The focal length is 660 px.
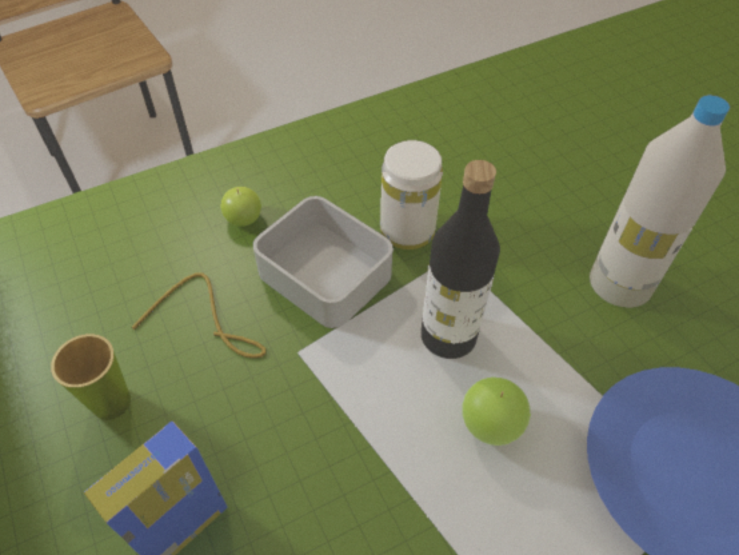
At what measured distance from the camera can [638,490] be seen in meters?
0.76

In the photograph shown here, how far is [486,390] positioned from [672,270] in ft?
1.28

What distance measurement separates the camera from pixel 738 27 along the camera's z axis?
1.33 meters

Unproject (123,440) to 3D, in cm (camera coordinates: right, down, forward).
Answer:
(-29.9, 19.8, 79.2)

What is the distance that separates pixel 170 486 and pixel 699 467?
59.5 cm

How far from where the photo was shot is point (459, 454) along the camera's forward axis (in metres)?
0.78

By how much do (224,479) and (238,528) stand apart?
6.0cm

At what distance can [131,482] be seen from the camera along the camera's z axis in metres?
0.59

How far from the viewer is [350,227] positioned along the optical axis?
0.95 m

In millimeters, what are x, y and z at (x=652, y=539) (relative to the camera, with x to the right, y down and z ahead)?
(306, 283, 713)

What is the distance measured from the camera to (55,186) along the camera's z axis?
225.4 cm

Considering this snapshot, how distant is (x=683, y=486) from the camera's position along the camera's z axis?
2.491ft

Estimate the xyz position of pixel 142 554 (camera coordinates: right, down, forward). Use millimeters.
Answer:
(-227, 276, 651)

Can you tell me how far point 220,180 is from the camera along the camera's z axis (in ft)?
3.48

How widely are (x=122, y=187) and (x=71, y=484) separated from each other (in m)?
0.49

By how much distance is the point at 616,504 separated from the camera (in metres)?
0.73

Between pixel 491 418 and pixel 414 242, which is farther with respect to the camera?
pixel 414 242

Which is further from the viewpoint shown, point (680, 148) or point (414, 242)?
point (414, 242)

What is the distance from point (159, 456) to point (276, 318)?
32.7 centimetres

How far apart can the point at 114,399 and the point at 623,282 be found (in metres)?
0.67
